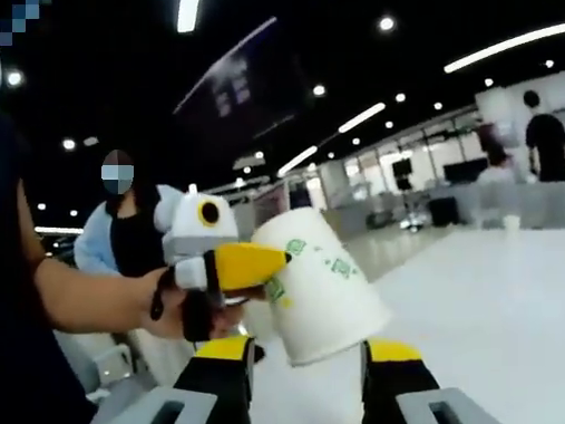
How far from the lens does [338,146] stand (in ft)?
20.61

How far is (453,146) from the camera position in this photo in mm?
4493

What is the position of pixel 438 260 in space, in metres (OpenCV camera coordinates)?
(0.563, 0.167, 0.708)

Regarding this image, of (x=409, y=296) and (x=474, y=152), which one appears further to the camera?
(x=474, y=152)

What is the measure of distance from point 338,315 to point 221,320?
0.506ft

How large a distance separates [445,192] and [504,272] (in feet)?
13.36

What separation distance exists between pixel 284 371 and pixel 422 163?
6.19 meters

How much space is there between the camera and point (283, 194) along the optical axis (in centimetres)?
63.7

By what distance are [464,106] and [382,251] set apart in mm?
4083

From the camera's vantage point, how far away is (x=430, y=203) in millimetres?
3981

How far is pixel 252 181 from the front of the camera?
6821mm

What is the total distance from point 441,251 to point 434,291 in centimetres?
34.8

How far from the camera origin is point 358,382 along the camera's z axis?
0.31m

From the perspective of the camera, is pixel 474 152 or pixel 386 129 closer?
pixel 474 152

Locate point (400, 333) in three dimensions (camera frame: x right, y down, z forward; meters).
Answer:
(0.250, 0.256, 0.410)

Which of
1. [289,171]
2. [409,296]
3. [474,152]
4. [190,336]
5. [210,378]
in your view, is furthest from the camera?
[289,171]

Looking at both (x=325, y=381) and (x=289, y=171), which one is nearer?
(x=325, y=381)

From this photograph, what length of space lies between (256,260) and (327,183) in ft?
21.77

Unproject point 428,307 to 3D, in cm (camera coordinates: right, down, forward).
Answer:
(35.3, 22.7, 46.0)

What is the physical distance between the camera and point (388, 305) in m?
0.55

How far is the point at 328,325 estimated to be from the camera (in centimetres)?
10.9

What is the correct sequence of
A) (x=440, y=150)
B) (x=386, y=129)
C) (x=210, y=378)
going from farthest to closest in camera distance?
(x=386, y=129) > (x=440, y=150) > (x=210, y=378)

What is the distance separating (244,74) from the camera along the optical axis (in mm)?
611
